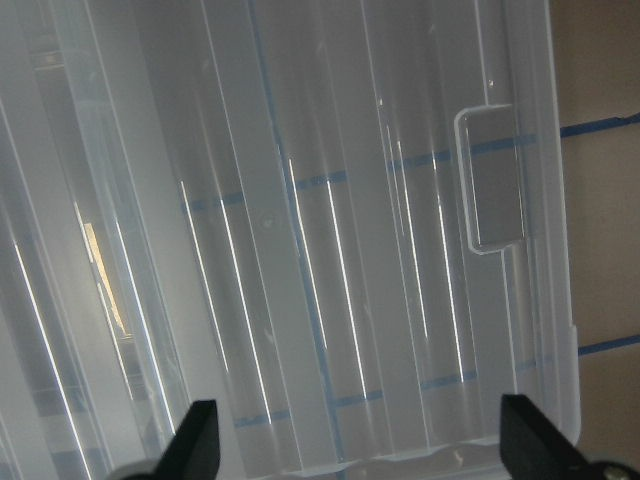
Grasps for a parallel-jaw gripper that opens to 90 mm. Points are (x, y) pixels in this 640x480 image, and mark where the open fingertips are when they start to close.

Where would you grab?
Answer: [[531, 347], [587, 339]]

